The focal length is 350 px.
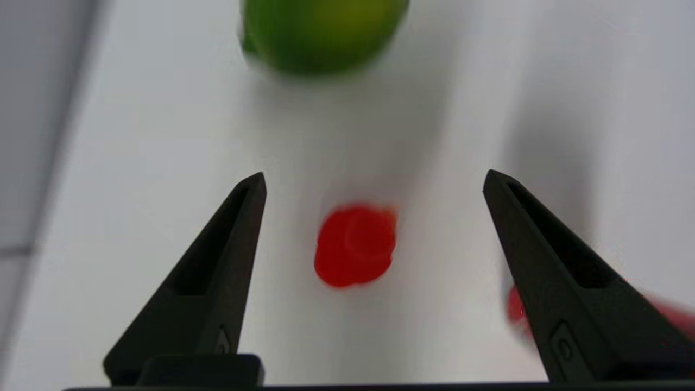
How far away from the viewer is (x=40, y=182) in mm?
204

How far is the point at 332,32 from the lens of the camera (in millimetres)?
161

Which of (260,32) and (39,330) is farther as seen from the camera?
(39,330)

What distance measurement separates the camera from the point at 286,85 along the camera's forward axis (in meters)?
0.21

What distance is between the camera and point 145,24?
0.21 m

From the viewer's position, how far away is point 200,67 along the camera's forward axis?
212 mm

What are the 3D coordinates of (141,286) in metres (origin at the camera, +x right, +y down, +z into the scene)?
(-0.128, 0.052, 0.210)

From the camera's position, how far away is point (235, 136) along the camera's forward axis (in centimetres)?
21.3

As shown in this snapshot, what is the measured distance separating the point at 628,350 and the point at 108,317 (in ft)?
0.82

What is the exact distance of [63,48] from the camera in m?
0.20

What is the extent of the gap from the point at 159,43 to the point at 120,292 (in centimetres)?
15.3

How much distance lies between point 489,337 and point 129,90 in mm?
269

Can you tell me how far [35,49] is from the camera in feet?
0.61

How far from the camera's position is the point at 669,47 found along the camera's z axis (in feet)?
0.73

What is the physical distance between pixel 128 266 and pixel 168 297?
170 millimetres

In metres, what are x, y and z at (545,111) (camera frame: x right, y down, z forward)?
(0.122, -0.057, 0.221)

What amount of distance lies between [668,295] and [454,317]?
14.0 cm

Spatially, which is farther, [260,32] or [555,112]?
[555,112]

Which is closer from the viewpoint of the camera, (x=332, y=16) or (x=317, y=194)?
(x=332, y=16)

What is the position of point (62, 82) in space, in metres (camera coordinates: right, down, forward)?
(-0.172, -0.070, 0.205)

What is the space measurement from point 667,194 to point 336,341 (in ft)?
0.76
